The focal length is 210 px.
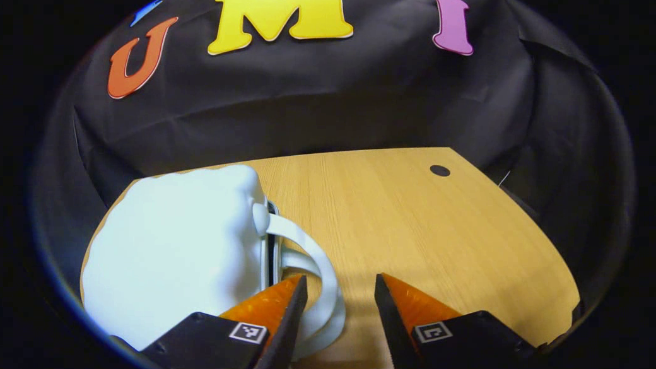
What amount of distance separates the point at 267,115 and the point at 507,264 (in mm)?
584

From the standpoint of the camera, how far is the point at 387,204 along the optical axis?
1.100 feet

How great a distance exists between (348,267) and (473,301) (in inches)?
6.96

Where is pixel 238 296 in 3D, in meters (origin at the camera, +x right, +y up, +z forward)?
(-0.065, -0.087, 0.111)

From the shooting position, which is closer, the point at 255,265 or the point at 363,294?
the point at 255,265

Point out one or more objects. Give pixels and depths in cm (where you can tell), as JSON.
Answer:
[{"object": "wooden table", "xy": [448, 247], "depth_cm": 24.3}, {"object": "pale blue suitcase", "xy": [175, 247]}]

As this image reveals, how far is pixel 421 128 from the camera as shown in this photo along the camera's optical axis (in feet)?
1.640

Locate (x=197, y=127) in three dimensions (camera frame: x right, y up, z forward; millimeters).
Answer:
(-342, 173, 429)

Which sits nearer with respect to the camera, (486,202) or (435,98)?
(486,202)

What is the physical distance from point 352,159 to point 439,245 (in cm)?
30.5

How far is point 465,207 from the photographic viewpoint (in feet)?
1.020

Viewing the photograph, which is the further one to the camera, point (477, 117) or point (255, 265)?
point (477, 117)

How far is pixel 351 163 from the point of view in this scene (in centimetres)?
46.2

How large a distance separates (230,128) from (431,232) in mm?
504

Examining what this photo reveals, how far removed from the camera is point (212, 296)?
3.95 inches

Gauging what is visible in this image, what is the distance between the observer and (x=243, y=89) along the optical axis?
392mm

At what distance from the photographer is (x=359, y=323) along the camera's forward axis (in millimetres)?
167

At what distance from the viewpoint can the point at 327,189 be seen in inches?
14.95
